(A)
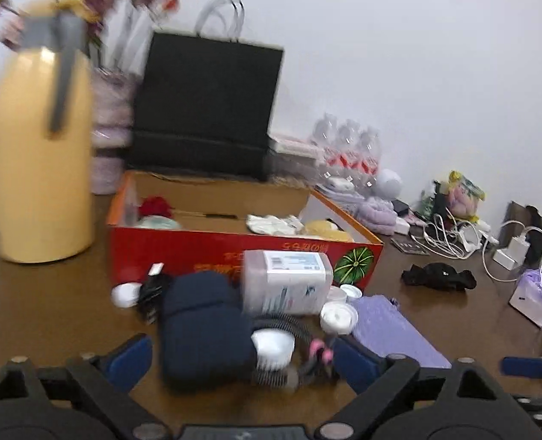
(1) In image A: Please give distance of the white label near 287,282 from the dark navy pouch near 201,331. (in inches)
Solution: Approx. 3.6 inches
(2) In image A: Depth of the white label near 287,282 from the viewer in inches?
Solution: Approx. 11.1 inches
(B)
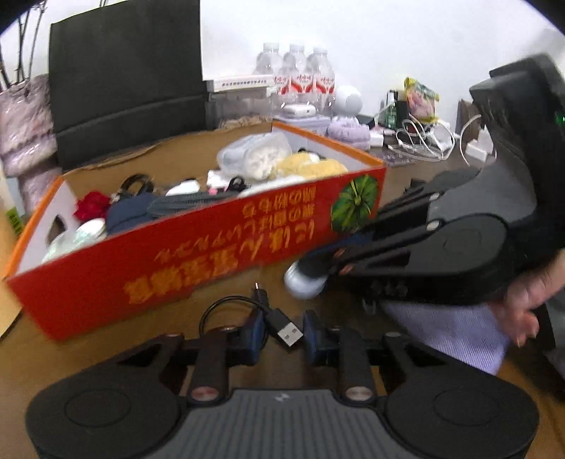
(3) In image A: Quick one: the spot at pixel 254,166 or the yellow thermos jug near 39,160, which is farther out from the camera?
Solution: The spot at pixel 254,166
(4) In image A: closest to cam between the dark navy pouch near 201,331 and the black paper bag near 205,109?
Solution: The dark navy pouch
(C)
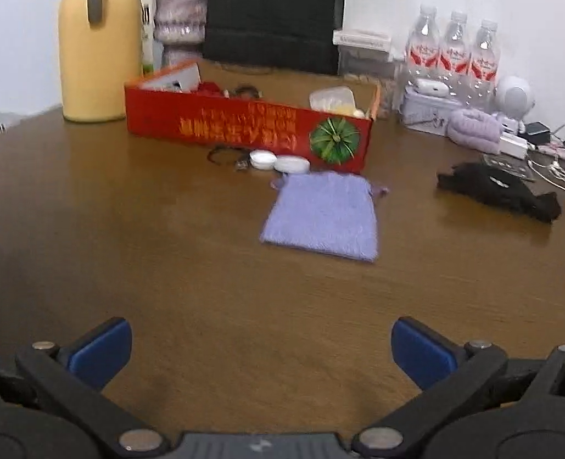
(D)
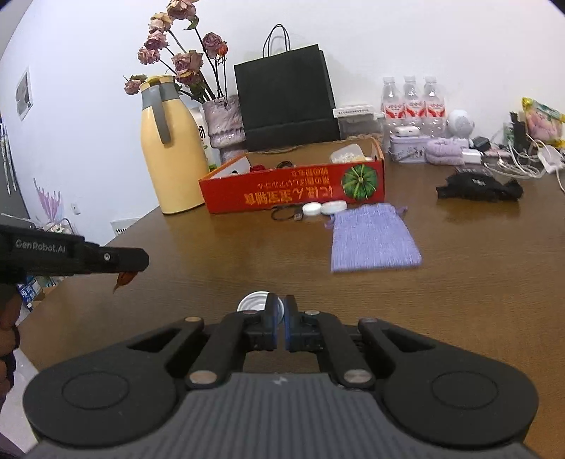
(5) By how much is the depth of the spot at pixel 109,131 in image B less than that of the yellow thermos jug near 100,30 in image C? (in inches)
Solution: 7.8 inches
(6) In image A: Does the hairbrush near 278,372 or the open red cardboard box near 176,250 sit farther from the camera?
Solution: The open red cardboard box
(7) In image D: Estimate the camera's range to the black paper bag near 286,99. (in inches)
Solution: Approx. 24.5 inches
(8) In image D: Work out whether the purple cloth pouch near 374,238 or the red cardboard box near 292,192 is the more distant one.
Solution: The red cardboard box
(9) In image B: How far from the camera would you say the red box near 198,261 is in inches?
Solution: Approx. 6.8 inches
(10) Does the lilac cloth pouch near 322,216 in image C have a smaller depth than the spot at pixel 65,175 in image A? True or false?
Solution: False
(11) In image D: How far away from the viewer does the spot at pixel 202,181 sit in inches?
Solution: Approx. 18.2 inches
